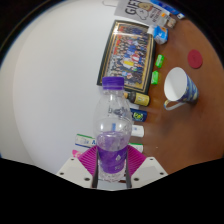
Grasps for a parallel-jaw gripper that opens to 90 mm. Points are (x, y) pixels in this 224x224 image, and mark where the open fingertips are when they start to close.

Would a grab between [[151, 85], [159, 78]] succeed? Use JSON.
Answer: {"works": true}

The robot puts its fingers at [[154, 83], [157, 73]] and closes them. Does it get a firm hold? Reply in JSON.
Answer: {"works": false, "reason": "too_narrow"}

